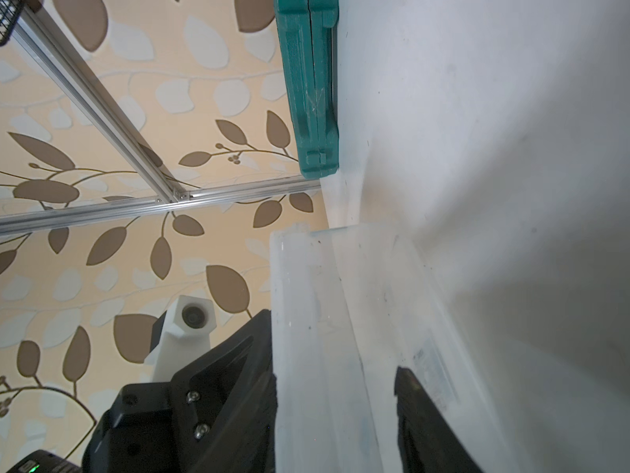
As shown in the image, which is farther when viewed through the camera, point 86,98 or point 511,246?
point 86,98

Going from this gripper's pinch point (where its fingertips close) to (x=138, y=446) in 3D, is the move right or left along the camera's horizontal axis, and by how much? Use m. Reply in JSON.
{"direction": "left", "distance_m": 0.107}

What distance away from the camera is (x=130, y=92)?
50.8cm

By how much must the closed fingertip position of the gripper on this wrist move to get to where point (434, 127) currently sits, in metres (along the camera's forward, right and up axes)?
(0.010, 0.042, 0.091)

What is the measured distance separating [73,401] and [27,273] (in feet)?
1.098

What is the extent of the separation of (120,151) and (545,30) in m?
0.717

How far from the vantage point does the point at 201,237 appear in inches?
29.48

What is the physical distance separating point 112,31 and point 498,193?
57.3 cm

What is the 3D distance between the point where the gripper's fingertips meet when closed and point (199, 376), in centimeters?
12.5

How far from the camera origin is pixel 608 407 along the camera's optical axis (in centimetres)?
5.6

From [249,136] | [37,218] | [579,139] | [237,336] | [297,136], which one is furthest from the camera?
[37,218]

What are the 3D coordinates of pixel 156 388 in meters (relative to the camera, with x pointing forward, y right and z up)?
(0.181, -0.102, -0.092)

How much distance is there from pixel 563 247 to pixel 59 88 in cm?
69.7

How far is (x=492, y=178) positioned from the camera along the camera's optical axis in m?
0.078

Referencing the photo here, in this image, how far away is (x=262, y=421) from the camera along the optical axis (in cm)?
7.6

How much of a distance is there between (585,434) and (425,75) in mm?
119

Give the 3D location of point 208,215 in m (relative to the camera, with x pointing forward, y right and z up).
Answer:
(0.776, -0.297, 0.058)

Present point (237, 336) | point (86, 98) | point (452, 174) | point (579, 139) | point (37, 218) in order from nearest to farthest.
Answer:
point (579, 139), point (452, 174), point (237, 336), point (86, 98), point (37, 218)

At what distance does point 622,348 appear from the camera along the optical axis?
5.1 centimetres

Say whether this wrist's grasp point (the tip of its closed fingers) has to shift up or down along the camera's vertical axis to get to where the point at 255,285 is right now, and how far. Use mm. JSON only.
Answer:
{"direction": "down", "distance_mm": 66}

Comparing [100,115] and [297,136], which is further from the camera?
[100,115]

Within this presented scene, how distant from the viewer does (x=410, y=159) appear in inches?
5.27

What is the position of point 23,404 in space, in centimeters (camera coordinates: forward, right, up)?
(60.5, -60.2, -32.5)

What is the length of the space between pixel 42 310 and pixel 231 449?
885 millimetres

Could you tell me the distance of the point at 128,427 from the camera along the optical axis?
162 mm

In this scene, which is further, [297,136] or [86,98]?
[86,98]

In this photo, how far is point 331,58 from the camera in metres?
0.263
